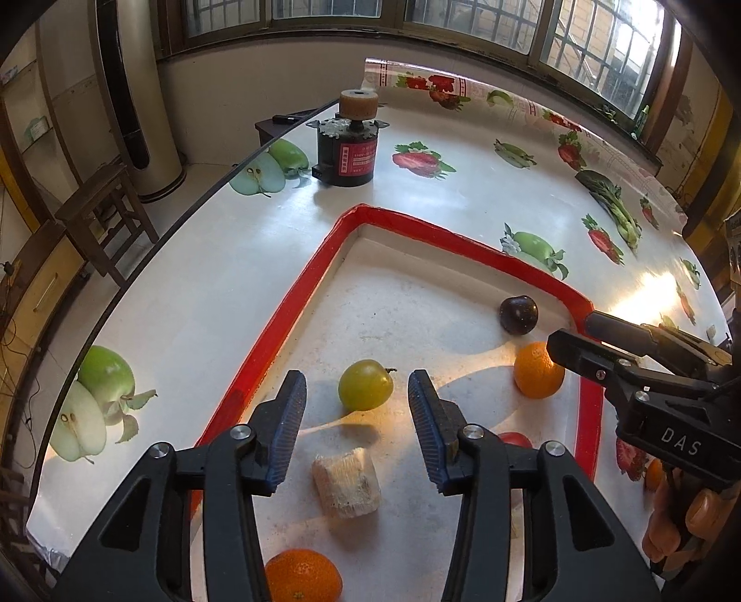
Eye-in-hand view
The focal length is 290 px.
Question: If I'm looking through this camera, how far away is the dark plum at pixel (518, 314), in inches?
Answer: The dark plum at pixel (518, 314) sits about 6.5 in away.

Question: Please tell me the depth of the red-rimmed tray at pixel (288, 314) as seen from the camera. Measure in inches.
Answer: 6.0 in or so.

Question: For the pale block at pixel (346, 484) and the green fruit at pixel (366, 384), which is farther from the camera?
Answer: The green fruit, by depth.

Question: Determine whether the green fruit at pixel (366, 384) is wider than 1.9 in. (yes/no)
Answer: No.

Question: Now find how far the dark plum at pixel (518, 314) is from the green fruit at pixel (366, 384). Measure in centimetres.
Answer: Around 11.1 cm, point to point.

